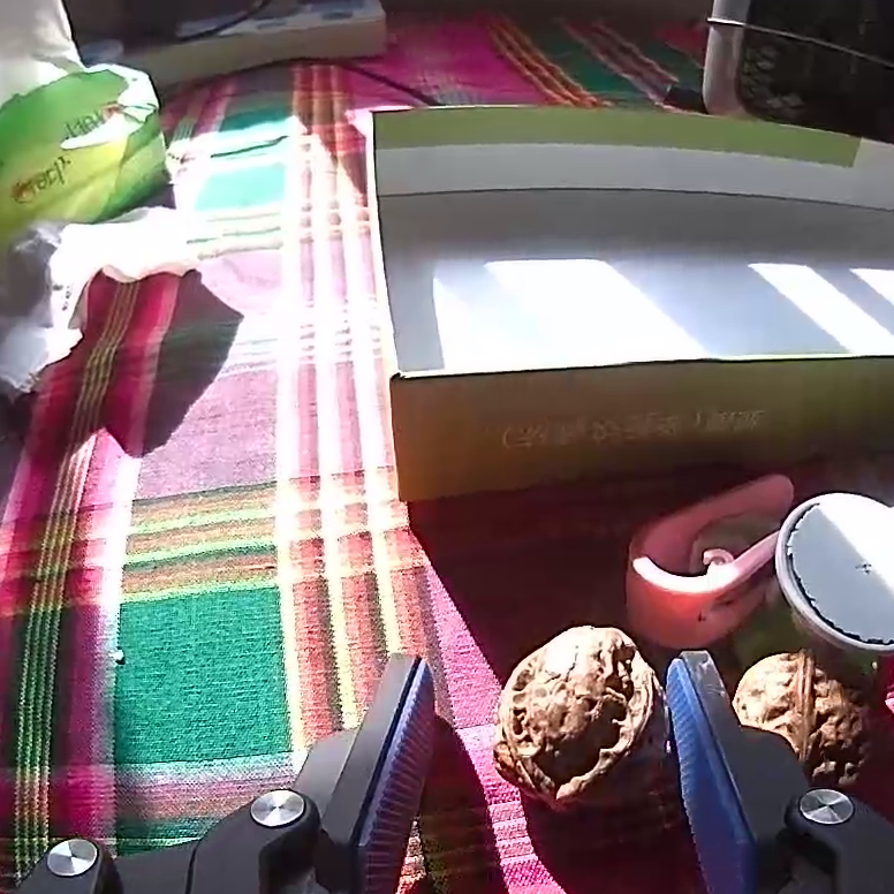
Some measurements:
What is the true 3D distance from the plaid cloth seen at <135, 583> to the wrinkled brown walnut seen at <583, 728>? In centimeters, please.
roughly 10.0 cm
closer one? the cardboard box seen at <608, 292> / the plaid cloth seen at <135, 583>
the plaid cloth
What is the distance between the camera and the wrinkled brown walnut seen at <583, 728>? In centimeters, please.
roughly 10.1 cm
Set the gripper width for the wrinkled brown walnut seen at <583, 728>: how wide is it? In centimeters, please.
roughly 2.6 cm
